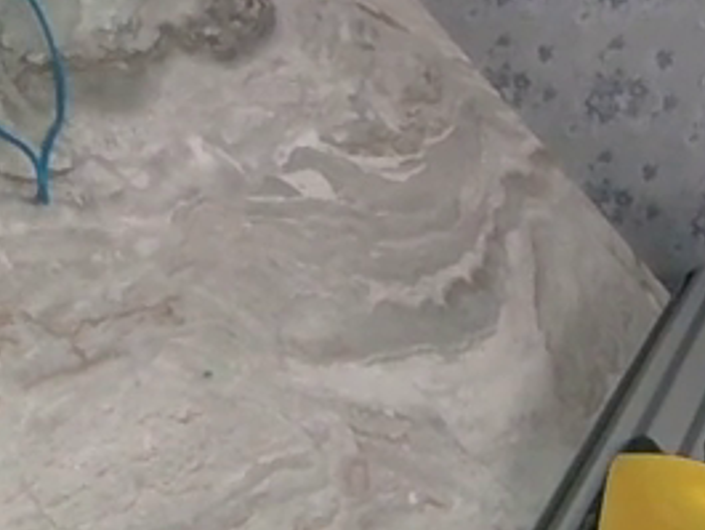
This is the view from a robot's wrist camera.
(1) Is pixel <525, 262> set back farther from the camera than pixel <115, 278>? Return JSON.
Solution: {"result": true}
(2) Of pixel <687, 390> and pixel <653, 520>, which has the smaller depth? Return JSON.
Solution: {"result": "pixel <653, 520>"}
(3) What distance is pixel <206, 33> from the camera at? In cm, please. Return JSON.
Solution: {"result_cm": 57.6}
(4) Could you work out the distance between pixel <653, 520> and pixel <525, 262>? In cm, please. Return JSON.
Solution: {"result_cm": 57.1}
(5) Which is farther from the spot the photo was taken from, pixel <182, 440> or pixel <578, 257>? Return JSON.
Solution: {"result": "pixel <578, 257>"}
